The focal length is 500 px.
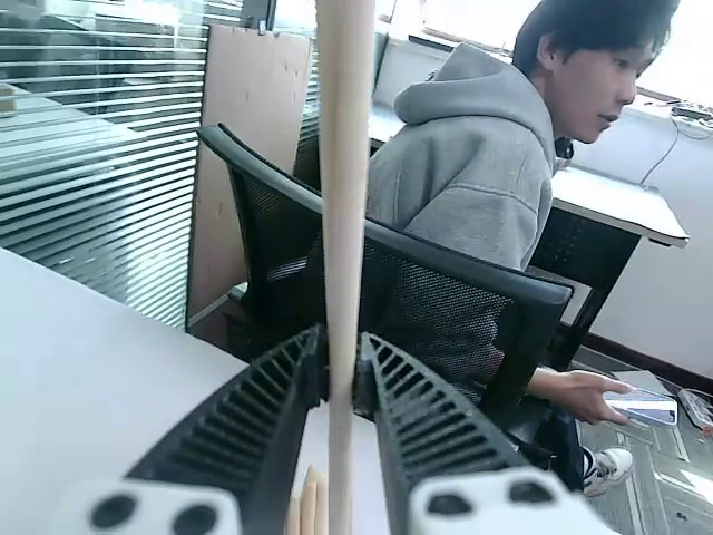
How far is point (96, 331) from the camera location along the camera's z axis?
0.53 m

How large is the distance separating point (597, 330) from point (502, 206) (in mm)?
1909

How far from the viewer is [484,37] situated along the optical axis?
207.3cm

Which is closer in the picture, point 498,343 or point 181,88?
point 498,343

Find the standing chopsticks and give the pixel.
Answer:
(313, 503)

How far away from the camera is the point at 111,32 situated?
0.85m

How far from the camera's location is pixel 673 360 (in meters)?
2.14

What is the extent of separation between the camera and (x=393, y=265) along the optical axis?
0.54 metres

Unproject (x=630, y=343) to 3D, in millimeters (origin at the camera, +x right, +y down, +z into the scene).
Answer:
(1202, 365, 2185)

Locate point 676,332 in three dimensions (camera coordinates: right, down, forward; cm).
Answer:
(134.4, 30.3, 209.1)

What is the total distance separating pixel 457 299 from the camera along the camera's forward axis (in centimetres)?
52.3

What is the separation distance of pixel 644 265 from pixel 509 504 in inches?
90.72

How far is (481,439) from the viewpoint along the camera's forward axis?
9.0cm

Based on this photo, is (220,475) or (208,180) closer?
(220,475)

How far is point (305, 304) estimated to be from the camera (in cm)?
65.5

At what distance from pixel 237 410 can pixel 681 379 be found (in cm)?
255.7

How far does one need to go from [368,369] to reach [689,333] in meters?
2.41

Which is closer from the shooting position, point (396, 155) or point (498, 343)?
point (498, 343)
